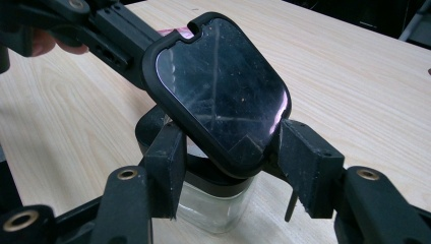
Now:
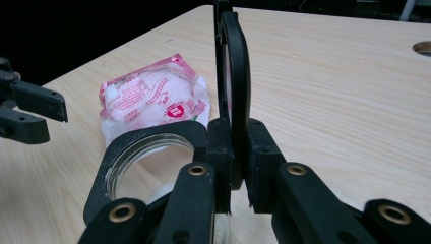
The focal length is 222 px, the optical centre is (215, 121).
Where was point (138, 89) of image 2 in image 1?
hidden
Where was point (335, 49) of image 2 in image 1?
[360, 57]
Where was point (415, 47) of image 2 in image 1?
[429, 71]
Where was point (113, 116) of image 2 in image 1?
hidden
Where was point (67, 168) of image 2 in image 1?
[90, 111]
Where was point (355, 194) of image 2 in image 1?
hidden
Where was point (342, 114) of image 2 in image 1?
[367, 115]
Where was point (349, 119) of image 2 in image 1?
[374, 120]
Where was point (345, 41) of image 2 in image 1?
[368, 51]
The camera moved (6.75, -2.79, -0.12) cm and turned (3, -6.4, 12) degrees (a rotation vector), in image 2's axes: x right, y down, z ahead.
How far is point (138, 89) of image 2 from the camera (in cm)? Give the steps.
In image 1: hidden, so can't triangulate
Depth ~ 30.1 cm
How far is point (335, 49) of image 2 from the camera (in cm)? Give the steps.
In image 1: (360, 57)
Lens distortion: small
With the camera's turn undone = (360, 57) rotated by (-3, 6.4, -12) degrees = (378, 32)
Disparity in x = 378 - 335 = 43 px
Pixels from centre = 378 - 215 = 163 px
Depth = (focal length * move right - pixels from centre * move ahead) / disparity = (222 * 6.75 - 163 * (-0.12)) / 43 = (1498.5 - (-19.56)) / 43 = 1518.06 / 43 = 35.3 cm
